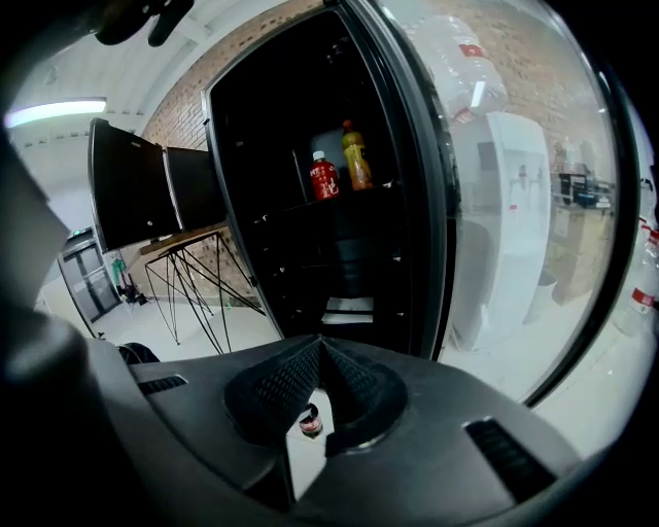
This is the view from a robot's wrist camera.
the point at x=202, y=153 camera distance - 72 cm
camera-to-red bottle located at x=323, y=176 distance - 37 cm
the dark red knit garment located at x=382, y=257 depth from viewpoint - not visible
